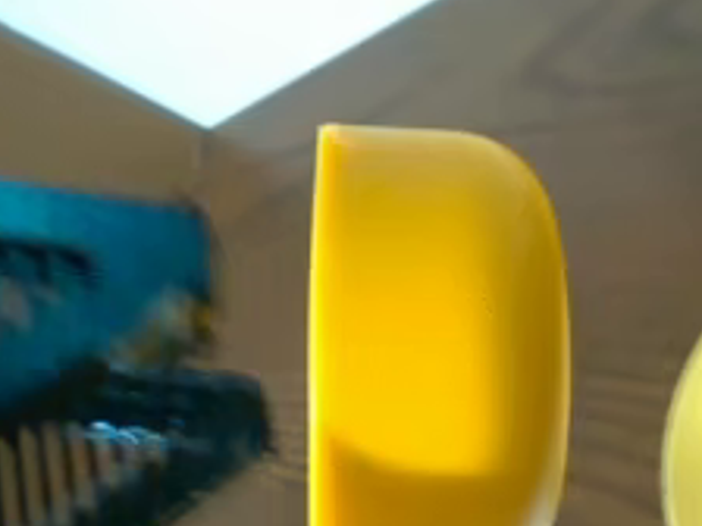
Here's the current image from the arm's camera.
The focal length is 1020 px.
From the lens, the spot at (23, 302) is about 129 mm away.
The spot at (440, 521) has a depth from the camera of 109 mm.
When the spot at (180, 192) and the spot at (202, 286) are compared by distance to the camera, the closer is the spot at (202, 286).
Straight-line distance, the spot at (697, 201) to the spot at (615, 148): 68 mm.
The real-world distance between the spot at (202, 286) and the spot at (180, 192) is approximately 892 mm.
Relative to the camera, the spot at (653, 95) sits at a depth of 484 mm.
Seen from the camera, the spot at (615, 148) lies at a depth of 492 mm.
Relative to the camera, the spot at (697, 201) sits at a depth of 433 mm.
